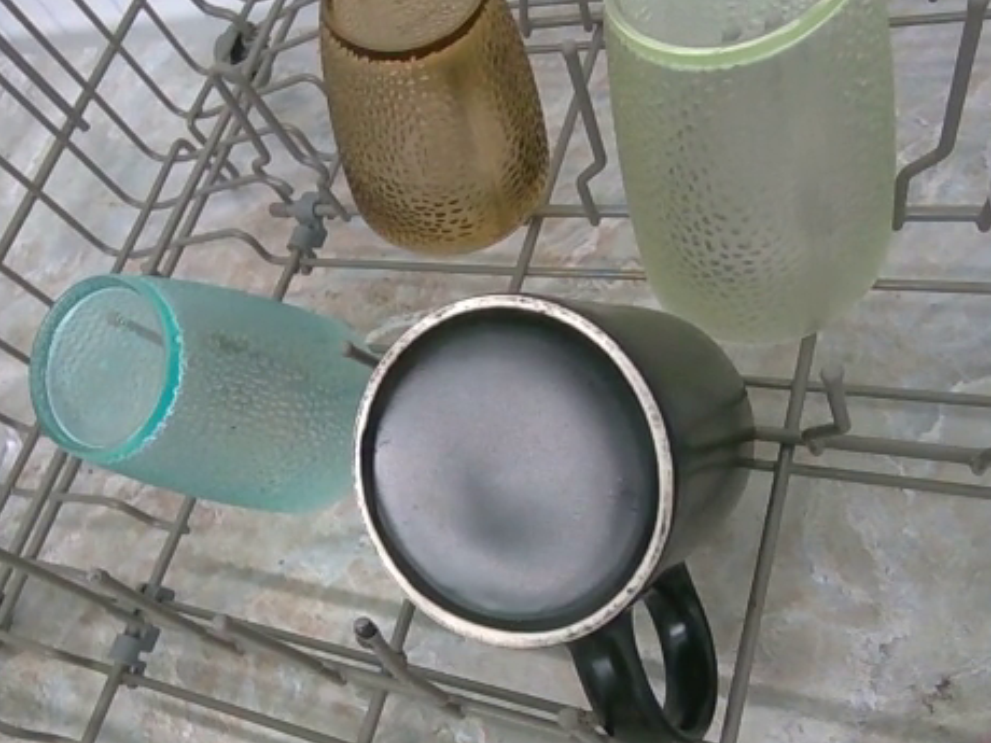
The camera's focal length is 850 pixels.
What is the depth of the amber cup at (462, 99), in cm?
26.5
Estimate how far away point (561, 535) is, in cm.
18.4
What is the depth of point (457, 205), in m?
0.276
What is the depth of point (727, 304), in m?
0.254
